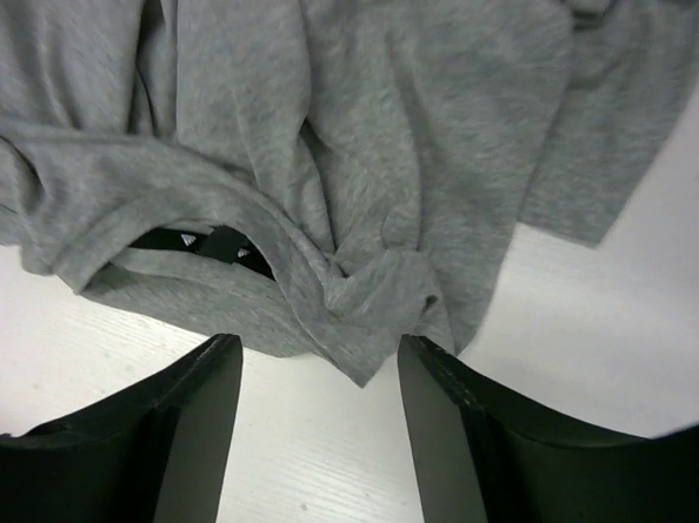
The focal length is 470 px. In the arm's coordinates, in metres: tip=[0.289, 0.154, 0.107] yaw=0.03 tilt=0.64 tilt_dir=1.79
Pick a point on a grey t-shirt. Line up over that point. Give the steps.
Grey t-shirt: pixel (375, 140)
Spot straight below the gripper: (341, 290)
Gap right in the image ≈ 0.014 m
Gap up in the image ≈ 0.069 m
Image right, in the arm's axes = (cos(yaw), sin(yaw)) = (cos(0.03), sin(0.03)) = (1.000, 0.030)
Image up, in the arm's axes = (-sin(yaw), cos(yaw)) = (-0.030, 1.000)
Move = gap right × image right + gap up × image up = 0.014 × (1.000, 0.030) + 0.069 × (-0.030, 1.000) = (0.012, 0.069) m
Target = tip + move = (0.289, 0.154) + (0.012, 0.069) = (0.301, 0.223) m
Distance to move = √(0.012² + 0.069²) = 0.070 m
Lined up before moving (within 0.02 m)? 0.070 ≥ 0.02, so no
